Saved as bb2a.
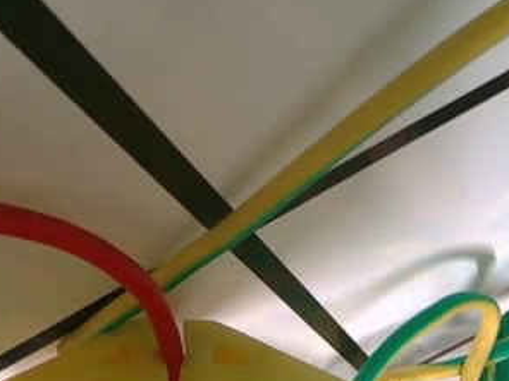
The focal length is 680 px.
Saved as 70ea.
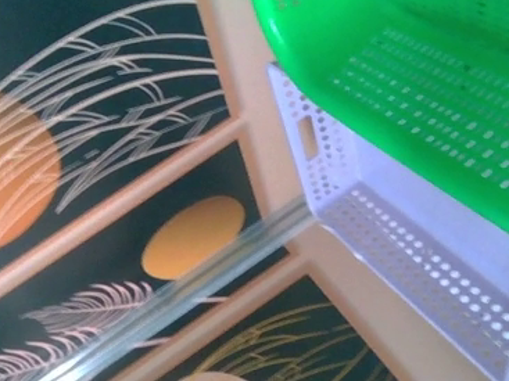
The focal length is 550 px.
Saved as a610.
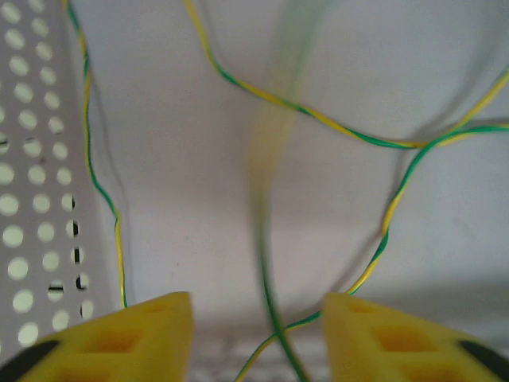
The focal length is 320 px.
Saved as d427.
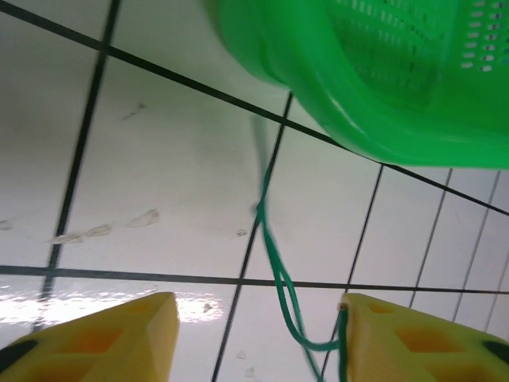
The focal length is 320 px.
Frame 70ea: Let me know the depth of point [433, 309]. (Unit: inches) Around 24.5 inches
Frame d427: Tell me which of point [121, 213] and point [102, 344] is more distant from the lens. Point [121, 213]
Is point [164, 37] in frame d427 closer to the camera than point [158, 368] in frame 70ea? Yes
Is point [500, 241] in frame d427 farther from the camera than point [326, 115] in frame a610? Yes
